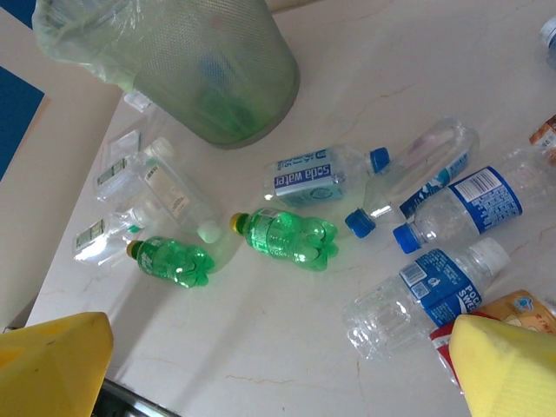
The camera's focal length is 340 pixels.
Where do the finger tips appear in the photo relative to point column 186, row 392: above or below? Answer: In the photo, the finger tips are above point column 186, row 392.
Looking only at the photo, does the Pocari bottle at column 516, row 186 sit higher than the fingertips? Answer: Yes.
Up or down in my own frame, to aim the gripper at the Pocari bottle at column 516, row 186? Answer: Move the gripper down.
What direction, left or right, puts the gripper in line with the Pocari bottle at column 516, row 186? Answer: Looks like right.
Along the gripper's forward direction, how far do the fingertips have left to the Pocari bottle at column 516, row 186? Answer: 21.7 cm in the pointing direction.
